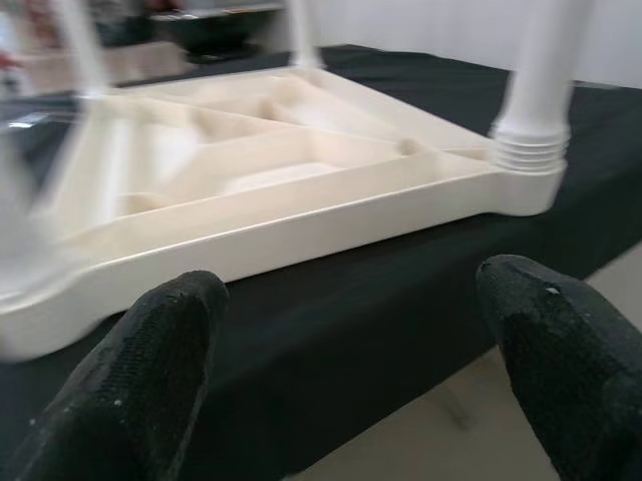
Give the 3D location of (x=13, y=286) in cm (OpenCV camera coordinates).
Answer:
(-14.9, 2.2, 19.1)

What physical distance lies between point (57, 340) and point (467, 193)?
0.866ft

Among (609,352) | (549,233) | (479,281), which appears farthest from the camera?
(549,233)

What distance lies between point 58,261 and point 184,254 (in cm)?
6.1

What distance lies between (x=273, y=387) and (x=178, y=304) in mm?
148

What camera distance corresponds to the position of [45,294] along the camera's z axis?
198 millimetres

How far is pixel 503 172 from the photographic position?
29.1 cm

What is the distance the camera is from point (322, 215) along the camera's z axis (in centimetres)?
25.2

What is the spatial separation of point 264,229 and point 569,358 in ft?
0.633

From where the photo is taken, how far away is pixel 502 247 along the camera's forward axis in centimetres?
28.5

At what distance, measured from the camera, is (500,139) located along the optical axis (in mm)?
296

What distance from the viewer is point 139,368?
6.3cm

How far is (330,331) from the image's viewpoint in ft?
0.739

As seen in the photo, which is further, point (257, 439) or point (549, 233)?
point (549, 233)

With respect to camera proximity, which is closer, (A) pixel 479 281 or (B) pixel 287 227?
(A) pixel 479 281

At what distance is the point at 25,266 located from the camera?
194 mm

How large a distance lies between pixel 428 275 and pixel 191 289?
0.199 meters

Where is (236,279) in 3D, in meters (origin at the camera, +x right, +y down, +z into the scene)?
(-0.055, 0.024, 0.248)

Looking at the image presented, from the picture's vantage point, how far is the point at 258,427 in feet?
0.702

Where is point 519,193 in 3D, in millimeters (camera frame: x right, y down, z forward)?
(138, -33, 292)

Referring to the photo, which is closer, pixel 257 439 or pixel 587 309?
pixel 587 309

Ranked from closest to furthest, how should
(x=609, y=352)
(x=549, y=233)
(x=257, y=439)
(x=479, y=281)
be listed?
(x=609, y=352)
(x=479, y=281)
(x=257, y=439)
(x=549, y=233)

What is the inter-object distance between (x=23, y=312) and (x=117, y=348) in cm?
17.1
